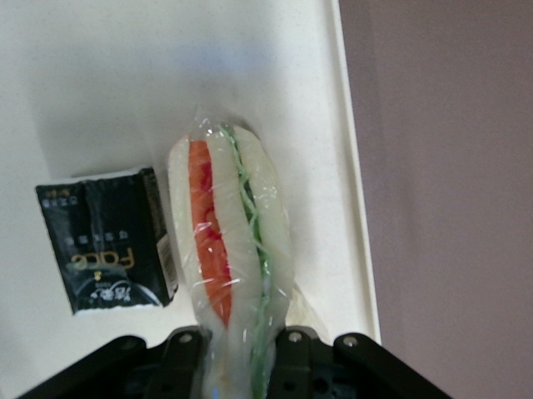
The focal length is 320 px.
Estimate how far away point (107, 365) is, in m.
0.09
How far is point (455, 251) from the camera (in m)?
0.20
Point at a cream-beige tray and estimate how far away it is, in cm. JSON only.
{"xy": [166, 84], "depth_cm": 17.1}
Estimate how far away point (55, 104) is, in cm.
17.2
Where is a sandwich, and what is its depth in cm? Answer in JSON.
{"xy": [229, 249], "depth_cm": 12.0}
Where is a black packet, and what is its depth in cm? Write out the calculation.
Pixel: (104, 241)
Opposite edges: (95, 178), (120, 307)
Size in the image = √((120 − 95)² + (307 − 178)²) = 131 px
Physical size ≈ 6.9 cm
Depth = focal length × physical size / size in the image = 320 × 6.9 / 131 = 16.9 cm
